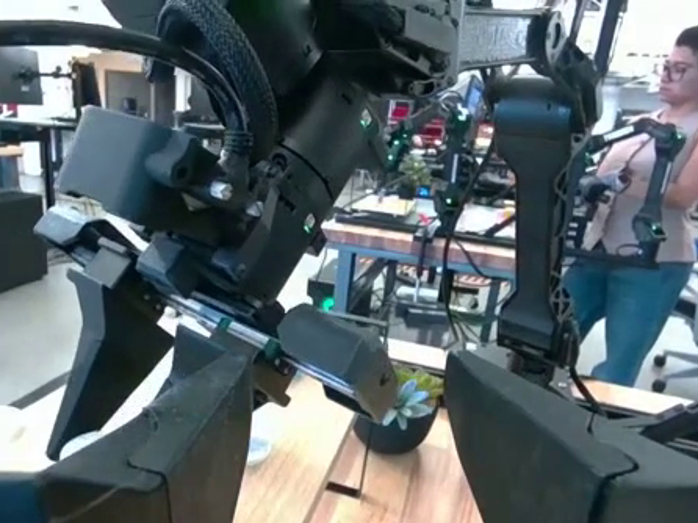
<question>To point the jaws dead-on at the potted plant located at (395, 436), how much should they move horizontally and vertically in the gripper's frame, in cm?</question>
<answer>right 7.3, down 27.0</answer>
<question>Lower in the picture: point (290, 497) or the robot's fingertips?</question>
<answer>point (290, 497)</answer>
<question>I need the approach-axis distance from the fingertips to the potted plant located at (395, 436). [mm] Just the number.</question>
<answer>345</answer>
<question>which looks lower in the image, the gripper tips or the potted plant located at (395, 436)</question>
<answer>the potted plant located at (395, 436)</answer>
